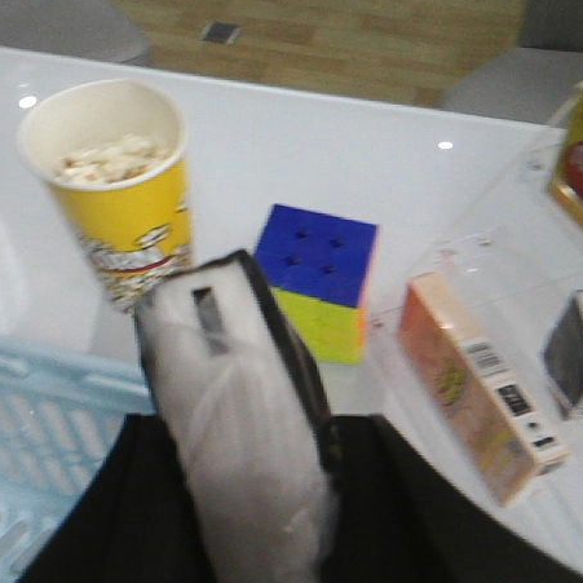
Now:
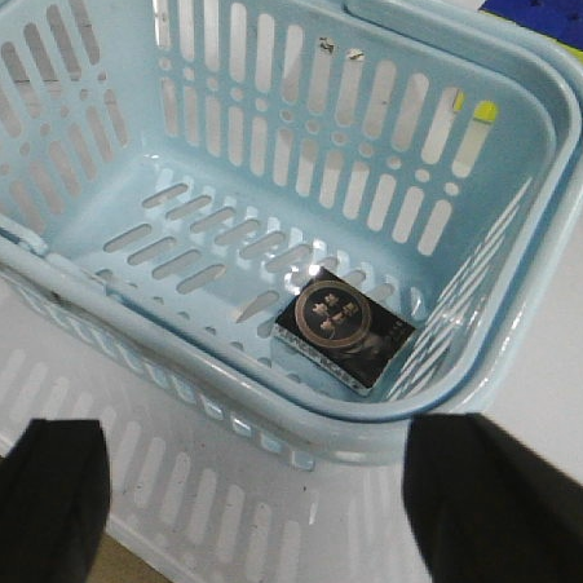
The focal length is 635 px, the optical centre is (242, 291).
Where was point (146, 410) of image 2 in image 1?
out of view
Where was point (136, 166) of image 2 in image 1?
out of view
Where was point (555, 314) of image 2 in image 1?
hidden
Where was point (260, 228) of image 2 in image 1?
hidden
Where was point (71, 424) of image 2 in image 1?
on the gripper
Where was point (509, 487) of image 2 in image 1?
on the gripper
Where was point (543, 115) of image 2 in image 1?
hidden
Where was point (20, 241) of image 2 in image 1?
out of view
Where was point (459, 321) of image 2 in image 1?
out of view
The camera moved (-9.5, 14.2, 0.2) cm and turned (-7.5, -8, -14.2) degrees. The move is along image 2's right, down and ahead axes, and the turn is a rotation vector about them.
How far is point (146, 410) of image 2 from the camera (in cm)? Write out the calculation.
In image 1: out of view, so can't triangulate
Depth: about 41.0 cm
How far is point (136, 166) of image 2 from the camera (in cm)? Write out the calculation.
In image 1: out of view, so can't triangulate
Depth: about 49.3 cm
